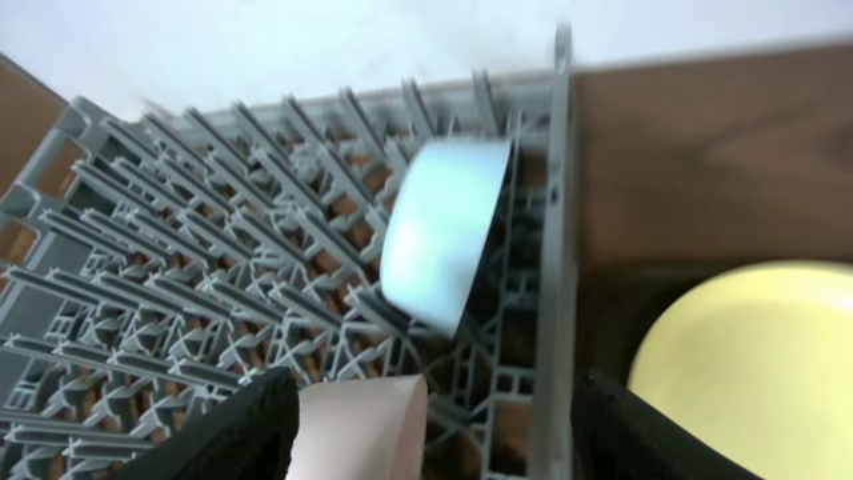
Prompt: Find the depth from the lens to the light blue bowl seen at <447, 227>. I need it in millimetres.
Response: From the lens, the light blue bowl seen at <447, 227> is about 209mm away.

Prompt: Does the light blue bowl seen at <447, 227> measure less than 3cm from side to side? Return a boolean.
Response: False

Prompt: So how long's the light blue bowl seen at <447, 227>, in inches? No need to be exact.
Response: Physically, the light blue bowl seen at <447, 227> is about 4in in length.

